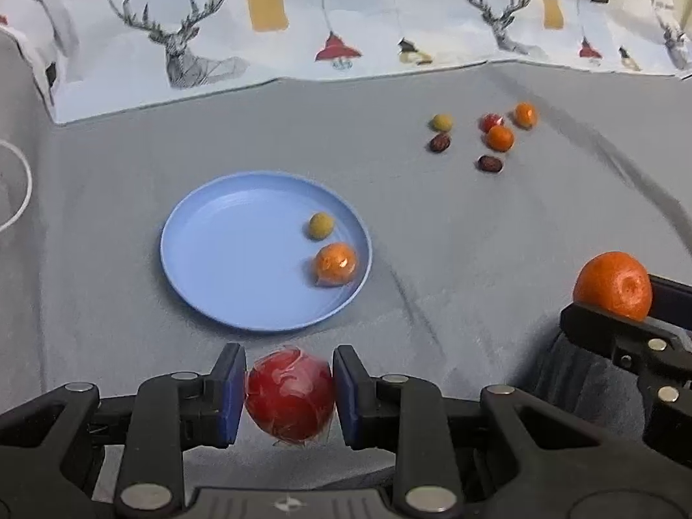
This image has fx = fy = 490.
### Which way should the blue plate at (x=239, y=252) be pushed to move it toward the nearest side edge of the photo, left or right?
left

### Hauling the small yellow-green fruit at (x=322, y=223) over to the orange at (x=611, y=281), which side of the small yellow-green fruit at (x=322, y=223) is the trailing side, right or left?
left

### Which of the small yellow-green fruit at (x=322, y=223) or the orange at (x=611, y=281) does not have the other one to its right, from the camera's view?
the orange

### If a flash went off at the camera, which object would its light reach first, the red fruit at (x=290, y=390) or the small yellow-green fruit at (x=322, y=223)?
the red fruit

### Suppose a fan blew on the blue plate at (x=239, y=252) from the side that faces away from the centre of the picture. Which way would it get pushed, left or right?
right

